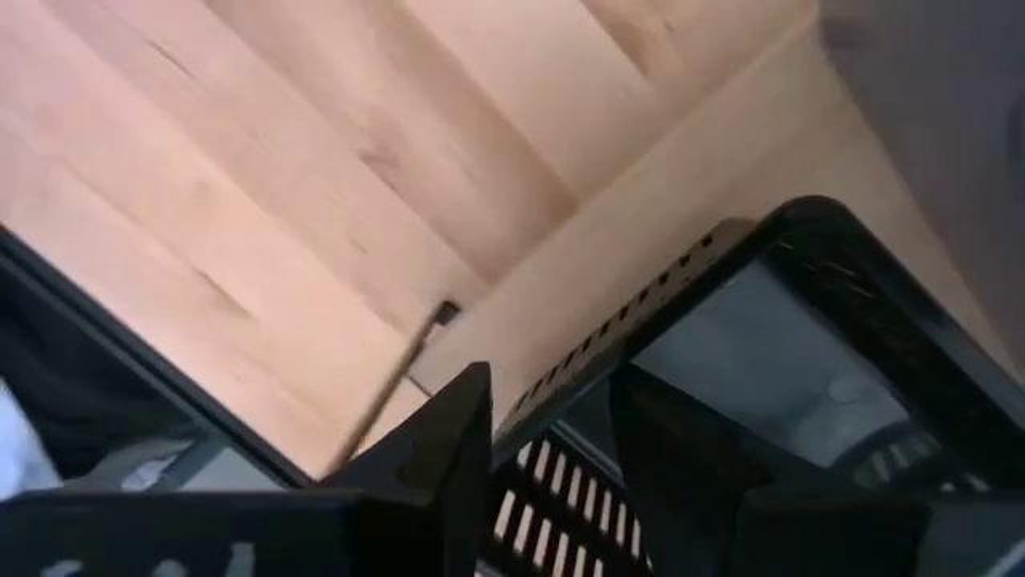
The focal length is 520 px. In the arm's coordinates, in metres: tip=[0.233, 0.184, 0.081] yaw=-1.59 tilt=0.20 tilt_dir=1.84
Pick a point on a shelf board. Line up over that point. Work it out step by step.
Shelf board: pixel (705, 226)
Where the gripper would land: (577, 287)
Offset right in the picture ≈ 0.034 m
Offset up in the picture ≈ 0.021 m
Picture right, in the arm's axes = (cos(yaw), sin(yaw)) = (cos(-1.59), sin(-1.59)) = (-0.019, -1.000)
Picture up, in the arm's axes = (-sin(yaw), cos(yaw)) = (1.000, -0.019)
Move = offset right · picture right + offset up · picture up = 0.034 · (-0.019, -1.000) + 0.021 · (1.000, -0.019) = (0.020, -0.034) m
Target = tip + move = (0.233, 0.184) + (0.020, -0.034) = (0.253, 0.150) m
Length of the move = √(0.020² + (-0.034)²) = 0.039 m
Lined up before moving (within 0.02 m)? 0.039 ≥ 0.02, so no
